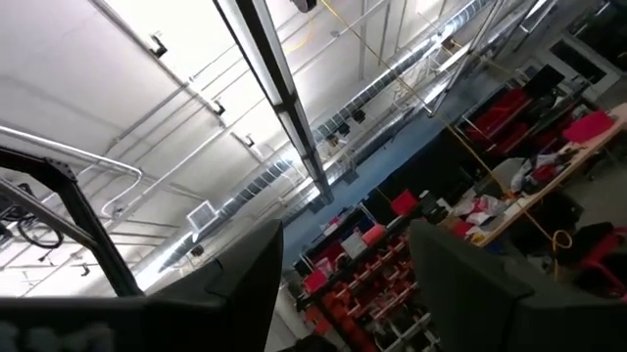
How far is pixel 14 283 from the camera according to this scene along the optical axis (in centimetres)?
292.6

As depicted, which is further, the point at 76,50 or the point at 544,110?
the point at 544,110

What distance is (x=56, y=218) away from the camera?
25.37 inches

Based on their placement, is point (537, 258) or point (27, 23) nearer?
point (27, 23)

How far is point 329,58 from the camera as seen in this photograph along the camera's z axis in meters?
3.487

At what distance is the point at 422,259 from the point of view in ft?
0.309

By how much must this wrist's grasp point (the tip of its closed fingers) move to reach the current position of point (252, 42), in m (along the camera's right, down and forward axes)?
(-0.313, -0.674, 1.423)

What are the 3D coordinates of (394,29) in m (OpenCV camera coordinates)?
(0.986, -1.832, 3.907)

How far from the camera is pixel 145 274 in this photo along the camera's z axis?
4111 millimetres

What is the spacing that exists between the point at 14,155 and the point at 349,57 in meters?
3.517

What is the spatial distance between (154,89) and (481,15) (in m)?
4.484

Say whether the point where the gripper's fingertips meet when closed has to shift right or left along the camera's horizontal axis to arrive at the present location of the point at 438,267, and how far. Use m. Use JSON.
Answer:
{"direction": "right", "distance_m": 0.023}

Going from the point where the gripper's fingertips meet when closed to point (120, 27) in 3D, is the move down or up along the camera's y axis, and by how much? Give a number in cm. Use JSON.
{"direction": "up", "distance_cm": 93.4}

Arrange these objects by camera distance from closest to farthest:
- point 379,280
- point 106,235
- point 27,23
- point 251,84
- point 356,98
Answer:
point 106,235 < point 27,23 < point 379,280 < point 251,84 < point 356,98

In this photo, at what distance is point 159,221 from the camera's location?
12.782 feet

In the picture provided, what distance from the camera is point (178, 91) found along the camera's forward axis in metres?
2.594

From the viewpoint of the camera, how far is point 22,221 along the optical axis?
7.238 ft

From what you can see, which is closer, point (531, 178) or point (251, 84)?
point (531, 178)

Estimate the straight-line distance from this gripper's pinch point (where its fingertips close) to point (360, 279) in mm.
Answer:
2195

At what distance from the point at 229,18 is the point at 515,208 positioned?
2058mm

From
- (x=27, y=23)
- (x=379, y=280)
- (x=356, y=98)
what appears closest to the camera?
(x=27, y=23)

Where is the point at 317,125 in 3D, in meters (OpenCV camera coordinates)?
(0.043, -0.683, 4.176)

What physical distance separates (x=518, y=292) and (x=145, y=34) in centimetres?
246.1

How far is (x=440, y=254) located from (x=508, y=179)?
2963mm

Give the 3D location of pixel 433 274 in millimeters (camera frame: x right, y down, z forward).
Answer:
(33, 27, 88)

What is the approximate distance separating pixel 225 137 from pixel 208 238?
1.593 meters

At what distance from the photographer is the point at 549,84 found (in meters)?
3.836
